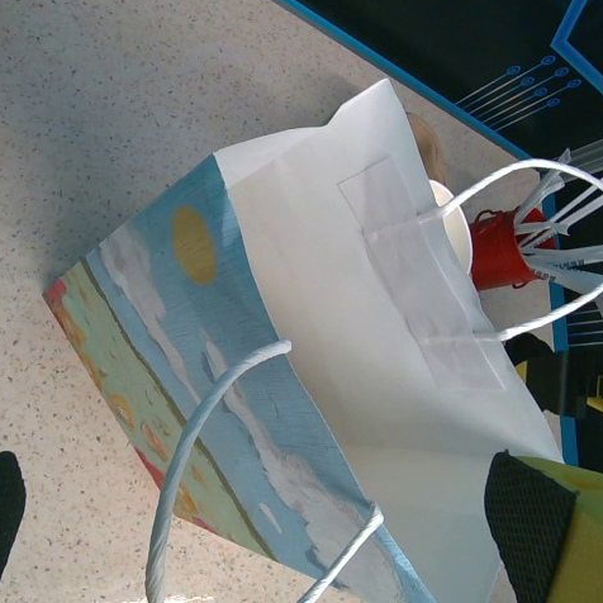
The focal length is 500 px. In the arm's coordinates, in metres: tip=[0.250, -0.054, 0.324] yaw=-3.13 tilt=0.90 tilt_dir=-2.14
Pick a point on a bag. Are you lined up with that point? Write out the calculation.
Bag: pixel (442, 394)
Going straight down, the gripper lands at: (1, 435)
Offset right in the image: about 0.191 m
Offset up in the image: about 0.027 m
Image right, in the arm's axes = (cos(yaw), sin(yaw)) = (cos(-3.13), sin(-3.13)) = (-1.000, -0.012)
Image up, in the arm's axes = (-sin(yaw), cos(yaw)) = (0.012, -1.000)
Move = offset right * image right + offset up * image up = 0.191 * (-1.000, -0.012) + 0.027 * (0.012, -1.000) = (-0.191, -0.029) m
Goal = tip + move = (0.250, -0.054) + (-0.191, -0.029) = (0.059, -0.083) m
Distance to move = sqrt((-0.191)^2 + (-0.029)^2) = 0.193 m
Lined up (within 0.02 m)? 0.193 >= 0.02, so no
